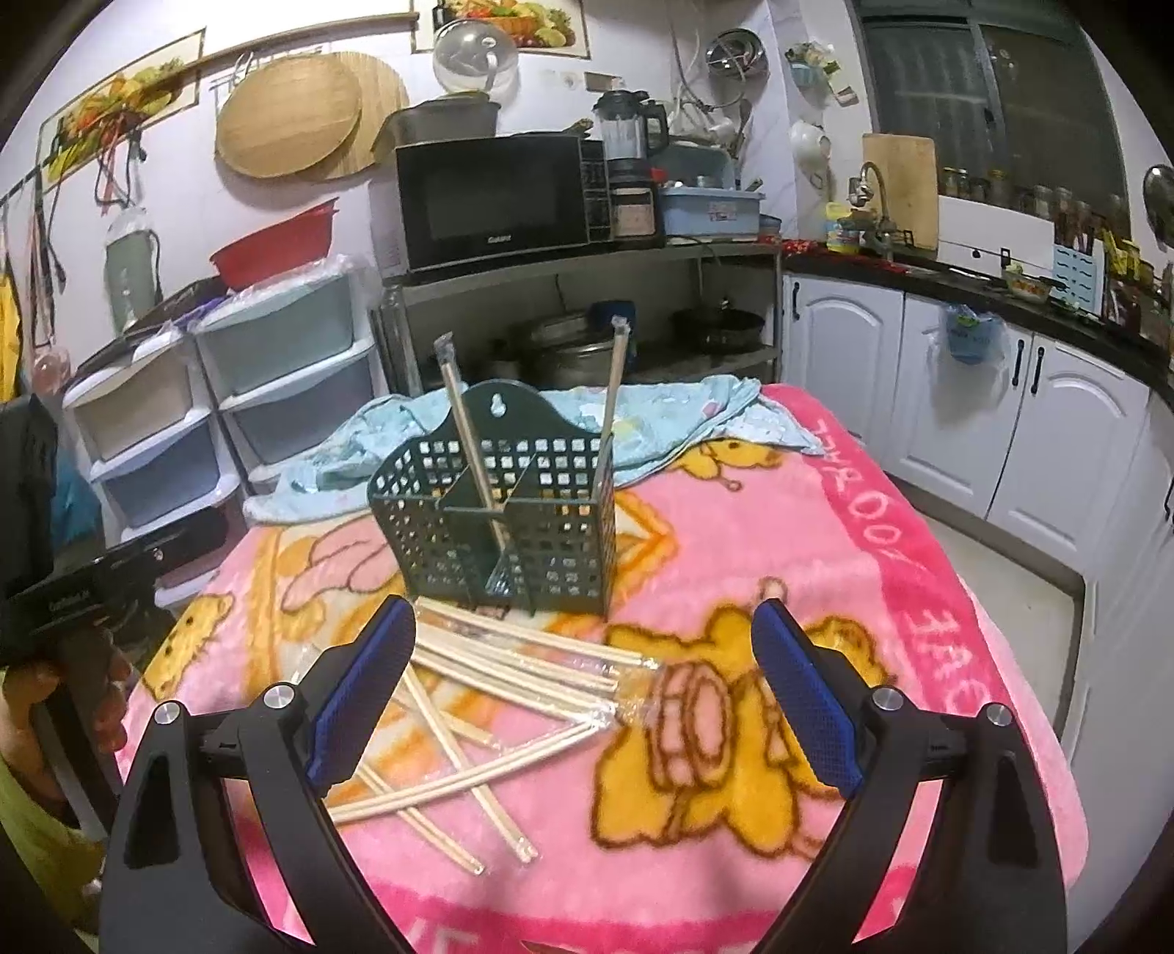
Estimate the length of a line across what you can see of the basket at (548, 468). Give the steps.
True span ~ 17.4 cm
Opposite edges: (488, 604), (497, 381)
Apparent span = sqrt((497 - 488)**2 + (604 - 381)**2) = 223 px
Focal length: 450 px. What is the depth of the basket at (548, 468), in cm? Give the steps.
Distance = focal length * true span / apparent span = 450 * 17.4 / 223 = 35.1 cm
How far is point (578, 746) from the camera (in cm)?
24.1
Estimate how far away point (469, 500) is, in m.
0.333
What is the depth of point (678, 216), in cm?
104.6
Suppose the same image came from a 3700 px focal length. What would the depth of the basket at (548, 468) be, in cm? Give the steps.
Distance = focal length * true span / apparent span = 3700 * 17.4 / 223 = 288.7 cm
